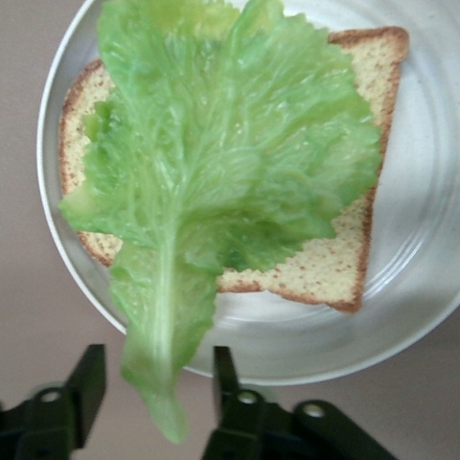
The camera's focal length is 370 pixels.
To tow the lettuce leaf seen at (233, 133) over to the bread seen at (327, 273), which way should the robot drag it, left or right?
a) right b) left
a) right

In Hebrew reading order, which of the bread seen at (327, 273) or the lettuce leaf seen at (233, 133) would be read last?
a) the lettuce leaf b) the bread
a) the lettuce leaf

